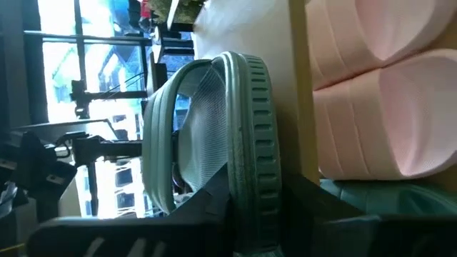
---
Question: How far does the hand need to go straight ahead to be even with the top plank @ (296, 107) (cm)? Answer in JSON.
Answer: {"value_cm": 3.0}

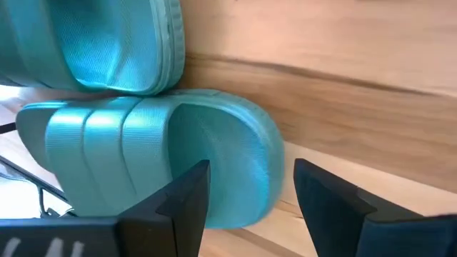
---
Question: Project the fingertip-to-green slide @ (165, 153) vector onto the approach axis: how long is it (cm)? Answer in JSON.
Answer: {"value_cm": 1.3}

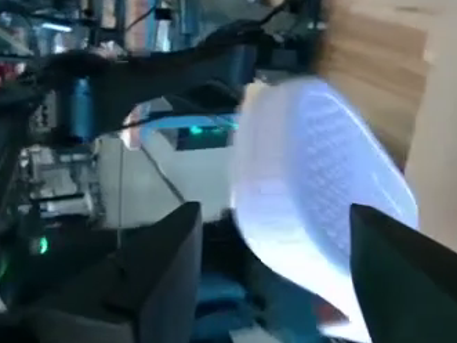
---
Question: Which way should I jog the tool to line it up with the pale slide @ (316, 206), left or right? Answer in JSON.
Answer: {"value": "right"}

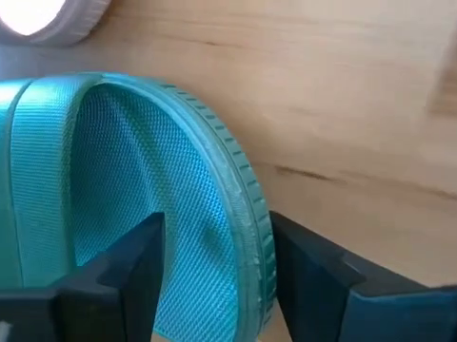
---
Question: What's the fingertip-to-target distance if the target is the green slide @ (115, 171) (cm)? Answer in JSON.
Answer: {"value_cm": 4.7}

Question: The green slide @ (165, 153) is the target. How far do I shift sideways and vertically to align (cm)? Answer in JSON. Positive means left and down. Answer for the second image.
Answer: {"left_cm": 4.5, "down_cm": -0.2}

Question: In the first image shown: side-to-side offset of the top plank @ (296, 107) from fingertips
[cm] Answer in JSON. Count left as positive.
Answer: {"left_cm": -2.5}

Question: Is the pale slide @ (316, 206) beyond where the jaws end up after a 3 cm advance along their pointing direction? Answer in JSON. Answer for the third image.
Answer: {"value": true}

